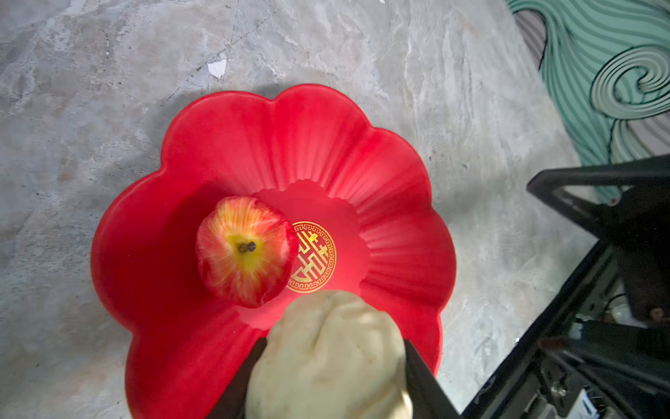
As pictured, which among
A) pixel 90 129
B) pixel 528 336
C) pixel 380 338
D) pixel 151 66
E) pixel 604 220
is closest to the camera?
pixel 380 338

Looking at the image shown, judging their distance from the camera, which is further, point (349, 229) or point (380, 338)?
point (349, 229)

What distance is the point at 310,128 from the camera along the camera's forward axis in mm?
204

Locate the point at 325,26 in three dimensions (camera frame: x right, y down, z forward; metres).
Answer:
(-0.005, -0.207, 0.275)

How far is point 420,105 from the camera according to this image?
309 millimetres

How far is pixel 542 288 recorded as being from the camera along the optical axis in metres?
0.334

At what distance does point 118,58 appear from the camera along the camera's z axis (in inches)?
7.48

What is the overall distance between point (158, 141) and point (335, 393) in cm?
21.3

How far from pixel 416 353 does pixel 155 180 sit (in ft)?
0.527

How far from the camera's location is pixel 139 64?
0.638 ft

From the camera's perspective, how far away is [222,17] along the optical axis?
22.9 centimetres

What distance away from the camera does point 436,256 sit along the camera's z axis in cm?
21.8

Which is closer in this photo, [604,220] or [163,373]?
[163,373]

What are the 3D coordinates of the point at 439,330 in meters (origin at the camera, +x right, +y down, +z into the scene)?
(0.090, 0.088, 0.192)

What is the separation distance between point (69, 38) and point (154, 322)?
0.215m

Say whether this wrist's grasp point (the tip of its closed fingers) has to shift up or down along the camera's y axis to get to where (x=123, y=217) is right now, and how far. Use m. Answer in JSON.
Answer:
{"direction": "up", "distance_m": 0.050}

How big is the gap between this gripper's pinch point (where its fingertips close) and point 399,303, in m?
0.139

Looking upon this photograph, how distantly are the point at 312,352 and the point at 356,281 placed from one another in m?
0.156

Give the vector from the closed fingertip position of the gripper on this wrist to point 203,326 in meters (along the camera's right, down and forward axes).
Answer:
(-0.085, 0.019, 0.064)

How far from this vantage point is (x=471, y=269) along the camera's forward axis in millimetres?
290

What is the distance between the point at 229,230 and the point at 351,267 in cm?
13.0

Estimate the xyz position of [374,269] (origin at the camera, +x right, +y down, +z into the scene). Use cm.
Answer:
(4.4, 5.0, 23.4)

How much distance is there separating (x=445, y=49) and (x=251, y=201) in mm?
378

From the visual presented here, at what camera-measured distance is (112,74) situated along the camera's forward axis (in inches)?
7.33

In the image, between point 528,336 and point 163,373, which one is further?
point 528,336

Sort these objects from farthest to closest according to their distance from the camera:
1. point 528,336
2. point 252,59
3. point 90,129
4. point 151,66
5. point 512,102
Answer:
1. point 512,102
2. point 528,336
3. point 252,59
4. point 151,66
5. point 90,129

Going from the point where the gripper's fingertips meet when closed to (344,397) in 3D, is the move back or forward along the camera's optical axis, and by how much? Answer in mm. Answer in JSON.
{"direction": "back", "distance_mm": 26}
